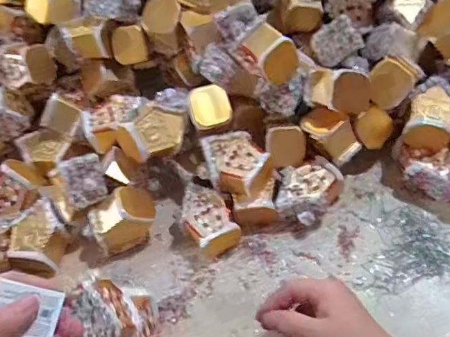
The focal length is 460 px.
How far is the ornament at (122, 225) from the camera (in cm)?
54.3
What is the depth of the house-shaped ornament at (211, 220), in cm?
54.9
